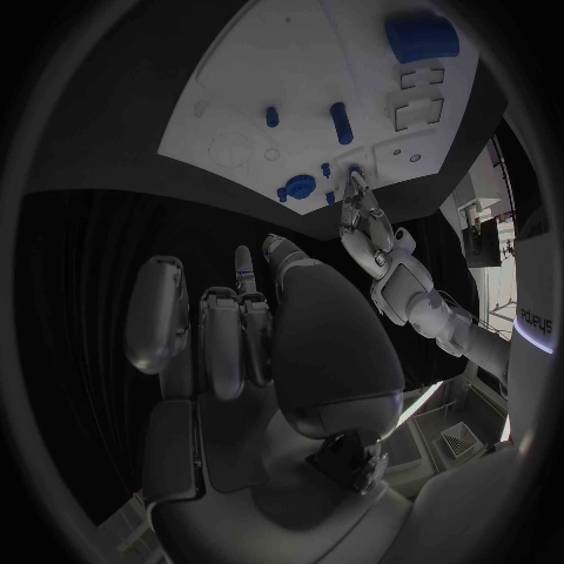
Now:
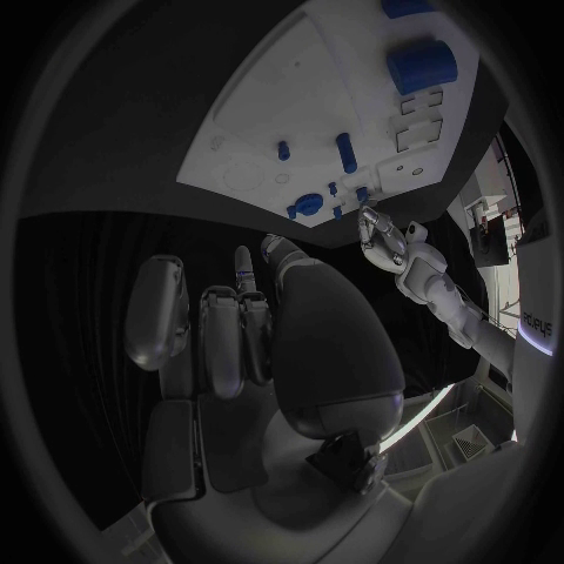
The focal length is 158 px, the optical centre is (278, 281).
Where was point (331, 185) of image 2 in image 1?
[325, 166]
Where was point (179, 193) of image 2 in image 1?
[160, 167]
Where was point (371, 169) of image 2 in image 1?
[367, 151]
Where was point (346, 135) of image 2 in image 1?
[341, 105]
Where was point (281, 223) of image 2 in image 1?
[271, 208]
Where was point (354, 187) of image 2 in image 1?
[348, 169]
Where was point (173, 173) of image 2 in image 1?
[154, 144]
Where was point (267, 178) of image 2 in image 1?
[255, 152]
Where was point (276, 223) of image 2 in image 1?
[266, 208]
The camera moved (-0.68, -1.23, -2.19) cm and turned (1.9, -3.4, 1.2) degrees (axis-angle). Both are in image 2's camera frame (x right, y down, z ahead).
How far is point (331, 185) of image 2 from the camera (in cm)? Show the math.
Match in image 1: (325, 166)
Lens distortion: too large to triangulate
Depth by eye ≈ 26.3 cm
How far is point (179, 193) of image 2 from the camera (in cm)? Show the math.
Match in image 1: (160, 167)
Lens distortion: too large to triangulate
Depth by eye ≈ 21.4 cm
